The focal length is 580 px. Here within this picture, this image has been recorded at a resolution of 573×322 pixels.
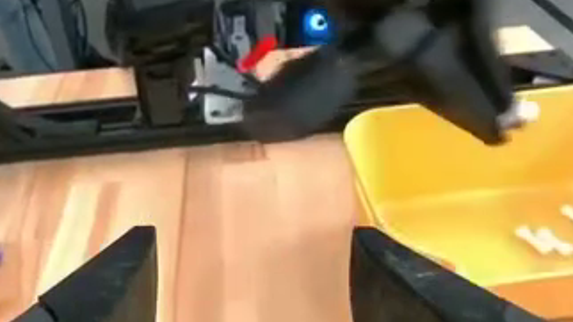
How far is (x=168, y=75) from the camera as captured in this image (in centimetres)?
49.4

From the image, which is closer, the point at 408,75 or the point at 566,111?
the point at 408,75

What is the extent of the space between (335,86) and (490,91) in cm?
8.8

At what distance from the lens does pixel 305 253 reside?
409mm

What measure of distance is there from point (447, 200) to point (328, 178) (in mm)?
93

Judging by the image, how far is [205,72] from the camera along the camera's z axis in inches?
21.54

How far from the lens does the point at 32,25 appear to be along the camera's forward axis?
1.65 m

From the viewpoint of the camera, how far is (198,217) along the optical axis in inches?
17.48

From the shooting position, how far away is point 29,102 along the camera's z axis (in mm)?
627

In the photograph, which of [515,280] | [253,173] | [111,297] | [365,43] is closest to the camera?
[111,297]

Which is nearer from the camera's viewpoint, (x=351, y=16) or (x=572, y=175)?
(x=351, y=16)

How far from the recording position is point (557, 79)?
22.26 inches

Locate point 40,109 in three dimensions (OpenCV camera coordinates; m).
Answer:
(-0.254, -0.053, 0.568)

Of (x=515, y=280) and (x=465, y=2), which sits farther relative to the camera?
(x=515, y=280)

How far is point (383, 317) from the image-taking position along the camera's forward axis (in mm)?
93

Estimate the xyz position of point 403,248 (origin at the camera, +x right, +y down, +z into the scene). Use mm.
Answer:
(19, 15, 100)

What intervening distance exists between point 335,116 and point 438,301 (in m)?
0.46

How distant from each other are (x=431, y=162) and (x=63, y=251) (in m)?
0.28

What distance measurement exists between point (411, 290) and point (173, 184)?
16.24 inches

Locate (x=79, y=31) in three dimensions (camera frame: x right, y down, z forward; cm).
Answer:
(-62.6, -39.3, 167.7)

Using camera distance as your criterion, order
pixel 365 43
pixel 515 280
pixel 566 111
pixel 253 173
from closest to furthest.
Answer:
pixel 365 43
pixel 515 280
pixel 566 111
pixel 253 173

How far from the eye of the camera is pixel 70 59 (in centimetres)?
169.2

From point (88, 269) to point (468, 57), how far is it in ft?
0.73
